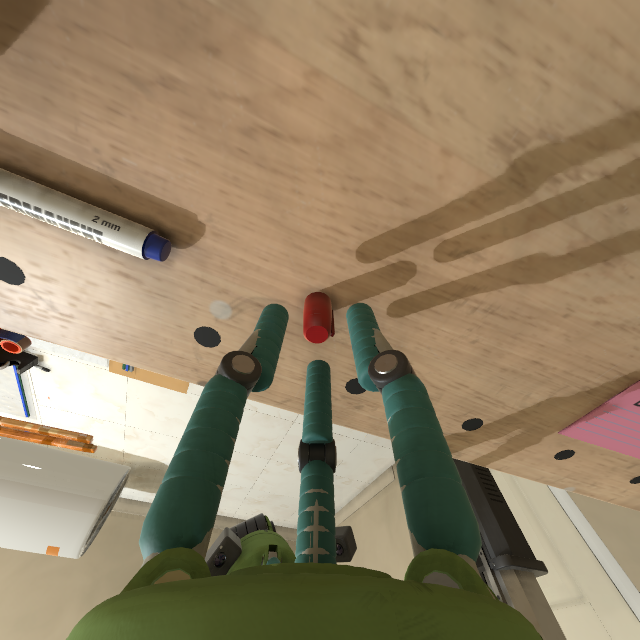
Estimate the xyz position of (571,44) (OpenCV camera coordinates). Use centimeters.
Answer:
(9.9, -10.9, 10.1)

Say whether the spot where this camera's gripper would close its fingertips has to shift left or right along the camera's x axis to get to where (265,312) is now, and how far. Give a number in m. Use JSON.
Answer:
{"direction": "left", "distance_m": 0.025}

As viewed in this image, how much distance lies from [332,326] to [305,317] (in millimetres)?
17

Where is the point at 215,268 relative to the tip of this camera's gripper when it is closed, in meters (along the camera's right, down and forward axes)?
(-0.061, -0.044, 0.024)

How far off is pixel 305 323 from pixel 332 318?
0.91 inches

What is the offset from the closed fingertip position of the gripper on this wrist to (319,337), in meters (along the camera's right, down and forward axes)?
(0.001, -0.004, 0.009)

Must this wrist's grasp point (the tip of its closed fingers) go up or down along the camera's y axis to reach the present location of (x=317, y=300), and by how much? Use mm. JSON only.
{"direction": "up", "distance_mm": 25}

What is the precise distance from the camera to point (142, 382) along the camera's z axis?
146.4 centimetres

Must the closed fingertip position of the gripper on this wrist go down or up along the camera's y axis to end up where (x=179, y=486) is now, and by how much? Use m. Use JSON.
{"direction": "down", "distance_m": 0.022}

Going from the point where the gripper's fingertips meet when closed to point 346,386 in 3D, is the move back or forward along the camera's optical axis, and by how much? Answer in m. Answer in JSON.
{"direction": "forward", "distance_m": 0.078}

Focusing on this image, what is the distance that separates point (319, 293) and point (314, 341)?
34 millimetres

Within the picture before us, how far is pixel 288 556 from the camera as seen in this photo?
25.1 centimetres

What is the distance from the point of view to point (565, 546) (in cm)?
94.6

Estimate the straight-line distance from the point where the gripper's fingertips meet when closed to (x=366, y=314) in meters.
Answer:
0.030

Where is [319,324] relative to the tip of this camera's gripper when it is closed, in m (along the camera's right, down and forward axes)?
(0.001, -0.011, 0.005)

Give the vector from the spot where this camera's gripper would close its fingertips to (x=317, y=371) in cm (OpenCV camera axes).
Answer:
(0.0, 1.5, 1.1)

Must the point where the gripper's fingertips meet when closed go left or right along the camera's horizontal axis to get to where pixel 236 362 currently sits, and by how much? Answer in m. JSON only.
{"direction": "left", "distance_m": 0.026}

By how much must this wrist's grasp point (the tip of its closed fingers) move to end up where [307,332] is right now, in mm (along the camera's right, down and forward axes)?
(-5, -7, 7)

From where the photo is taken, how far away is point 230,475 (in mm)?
2037

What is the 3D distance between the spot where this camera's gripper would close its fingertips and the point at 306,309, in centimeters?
2.9
